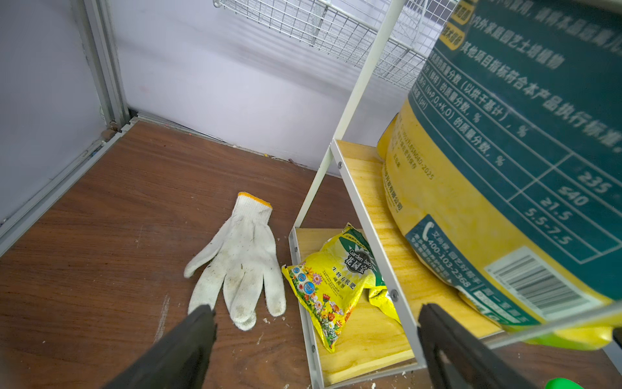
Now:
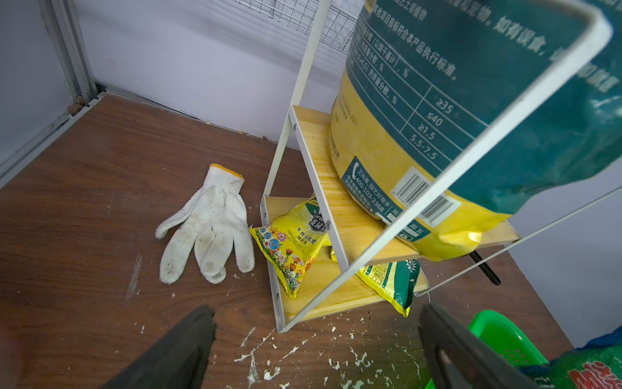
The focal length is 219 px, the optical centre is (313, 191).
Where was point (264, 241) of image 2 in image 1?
[299, 284]
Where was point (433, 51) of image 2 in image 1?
[579, 111]
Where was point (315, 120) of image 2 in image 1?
[362, 156]
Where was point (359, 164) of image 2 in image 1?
[434, 225]
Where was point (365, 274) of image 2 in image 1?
hidden
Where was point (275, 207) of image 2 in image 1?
[306, 241]
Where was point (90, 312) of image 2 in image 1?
[115, 367]
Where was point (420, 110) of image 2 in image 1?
[546, 180]
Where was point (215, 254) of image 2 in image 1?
[245, 296]
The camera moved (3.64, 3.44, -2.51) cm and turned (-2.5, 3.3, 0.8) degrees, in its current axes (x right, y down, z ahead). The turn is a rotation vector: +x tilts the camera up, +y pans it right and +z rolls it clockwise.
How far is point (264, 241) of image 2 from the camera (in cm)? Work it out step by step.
Same point in image 1: (299, 284)
Lens distortion: small, but non-square pixels can throw off triangulation
Depth by eye: about 31.6 cm
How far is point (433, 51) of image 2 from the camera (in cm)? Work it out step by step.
Same point in image 1: (579, 111)
Lens distortion: small, but non-square pixels can throw off triangulation
Depth by eye: about 11.7 cm
